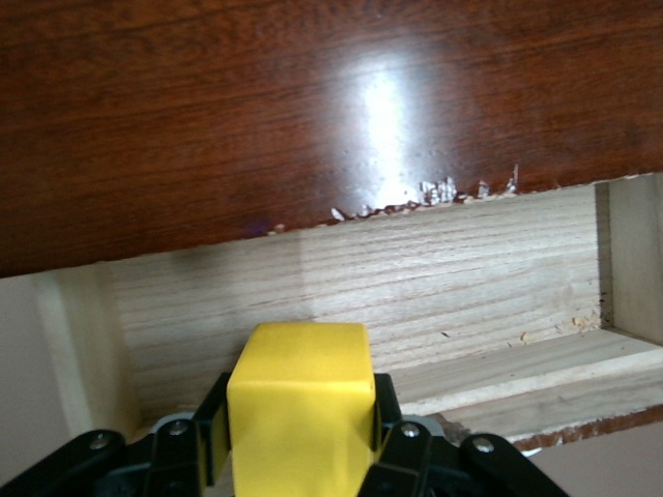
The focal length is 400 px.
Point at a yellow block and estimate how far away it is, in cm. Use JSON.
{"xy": [303, 385], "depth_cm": 13.0}
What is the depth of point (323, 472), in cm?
13.3
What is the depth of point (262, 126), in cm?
14.0
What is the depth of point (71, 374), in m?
0.17
